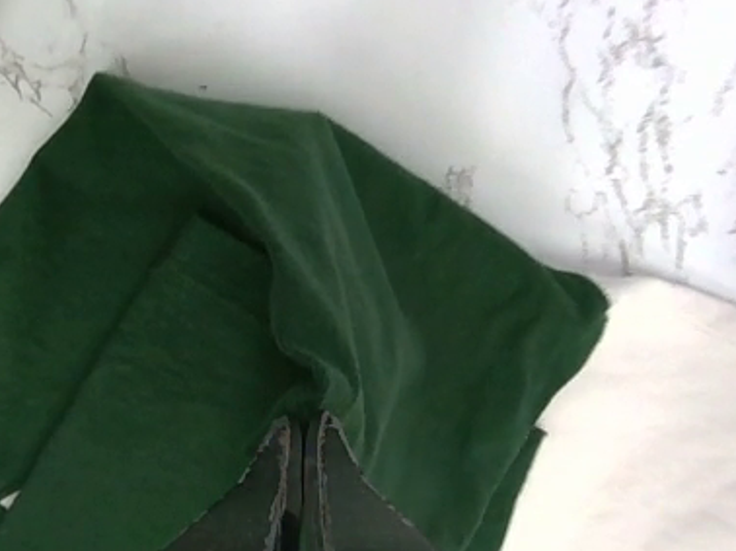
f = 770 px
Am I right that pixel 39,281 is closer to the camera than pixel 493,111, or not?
yes
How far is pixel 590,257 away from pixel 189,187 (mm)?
Close to 175 millimeters.
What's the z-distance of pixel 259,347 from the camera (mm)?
That's 303 millimeters.
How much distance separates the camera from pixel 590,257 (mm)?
About 343 millimeters from the camera.
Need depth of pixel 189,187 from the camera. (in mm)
I'd estimate 293 millimeters.
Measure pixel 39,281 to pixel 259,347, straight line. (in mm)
About 87 millimeters.
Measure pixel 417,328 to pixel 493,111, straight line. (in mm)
I get 97 millimeters.
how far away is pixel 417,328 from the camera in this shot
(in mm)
Roughly 301 millimeters.
